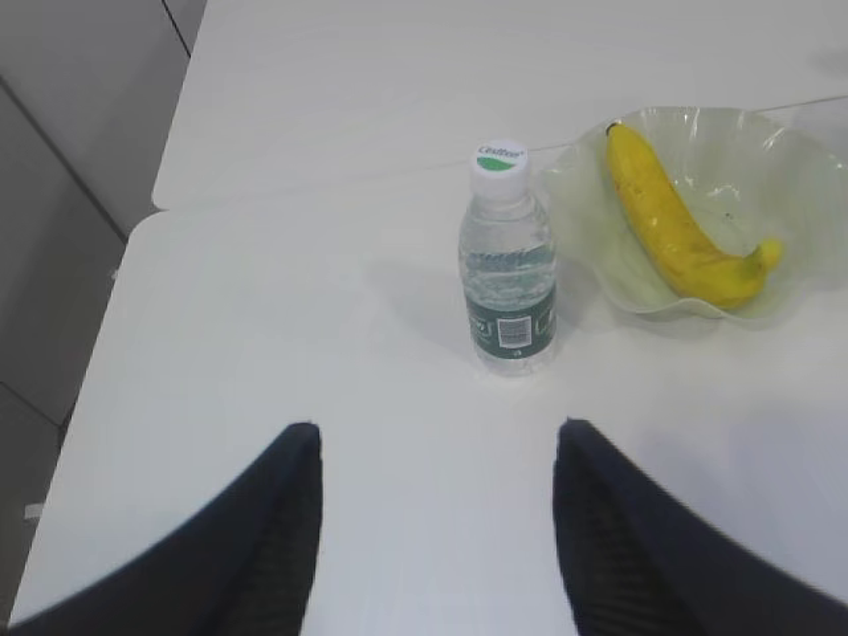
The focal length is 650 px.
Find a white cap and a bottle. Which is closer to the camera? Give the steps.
White cap: pixel (498, 162), depth ≈ 32.6 cm
Bottle: pixel (508, 259), depth ≈ 36.4 cm
Depths: 32.6 < 36.4
Closer: white cap
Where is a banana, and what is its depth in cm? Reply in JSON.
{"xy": [693, 265], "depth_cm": 43.5}
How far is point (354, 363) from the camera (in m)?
0.475
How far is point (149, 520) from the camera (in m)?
0.424
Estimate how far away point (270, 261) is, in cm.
55.8
